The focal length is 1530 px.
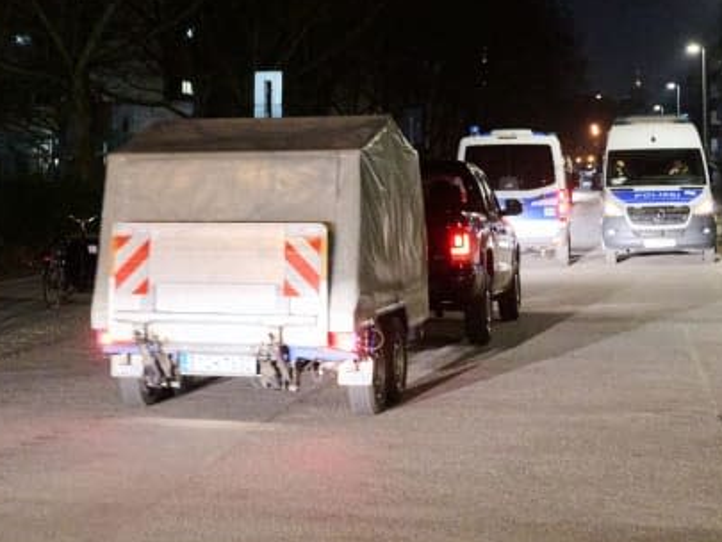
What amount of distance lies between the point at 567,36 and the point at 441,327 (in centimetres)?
5571

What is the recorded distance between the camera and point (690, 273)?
1077 inches

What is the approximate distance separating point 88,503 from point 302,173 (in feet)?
12.0

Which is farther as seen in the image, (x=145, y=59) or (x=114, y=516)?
(x=145, y=59)

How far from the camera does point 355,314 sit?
10.8 metres

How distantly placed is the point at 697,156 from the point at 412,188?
57.3 ft

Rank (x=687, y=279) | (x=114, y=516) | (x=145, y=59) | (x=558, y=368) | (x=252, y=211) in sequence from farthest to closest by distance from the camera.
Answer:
(x=145, y=59), (x=687, y=279), (x=558, y=368), (x=252, y=211), (x=114, y=516)

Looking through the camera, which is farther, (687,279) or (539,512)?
(687,279)

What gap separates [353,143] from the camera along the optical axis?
11517 millimetres

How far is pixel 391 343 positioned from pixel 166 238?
2024mm

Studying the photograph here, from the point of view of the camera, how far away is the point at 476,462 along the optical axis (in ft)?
31.5

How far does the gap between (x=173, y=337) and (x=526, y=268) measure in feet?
62.8

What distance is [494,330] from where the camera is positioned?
17.9m

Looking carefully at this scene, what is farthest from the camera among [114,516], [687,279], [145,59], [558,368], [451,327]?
[145,59]

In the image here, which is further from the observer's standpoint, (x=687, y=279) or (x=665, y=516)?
(x=687, y=279)

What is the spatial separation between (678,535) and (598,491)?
1.12m

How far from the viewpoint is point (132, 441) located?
10456mm

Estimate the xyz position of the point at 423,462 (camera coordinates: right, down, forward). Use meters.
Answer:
(0.39, 1.19, 9.59)

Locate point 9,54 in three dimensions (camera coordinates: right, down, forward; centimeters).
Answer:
(-903, -557, 3900)

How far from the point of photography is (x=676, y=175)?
96.0 ft

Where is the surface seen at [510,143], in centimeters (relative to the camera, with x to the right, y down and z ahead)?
(280, -238, 2847)

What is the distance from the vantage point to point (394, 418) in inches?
453

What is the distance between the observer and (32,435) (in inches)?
419
